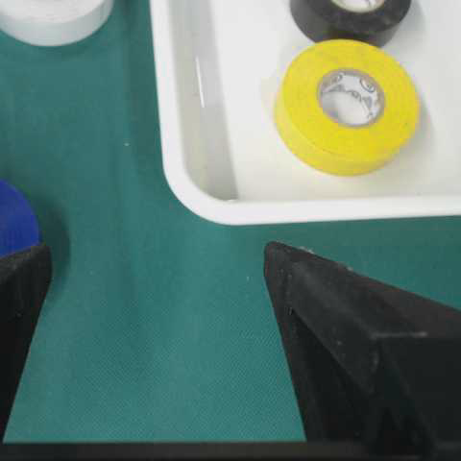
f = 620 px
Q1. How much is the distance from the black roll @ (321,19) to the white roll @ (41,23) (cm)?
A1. They're about 15.6 cm apart.

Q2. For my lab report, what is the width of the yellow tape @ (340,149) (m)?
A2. 0.074 m

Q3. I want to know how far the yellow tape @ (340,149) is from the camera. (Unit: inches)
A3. It's roughly 12.6 in from the lens.

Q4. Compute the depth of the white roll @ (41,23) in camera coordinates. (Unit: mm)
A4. I'd estimate 341 mm.

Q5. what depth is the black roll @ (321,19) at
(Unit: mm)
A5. The camera is 351 mm from the black roll @ (321,19).

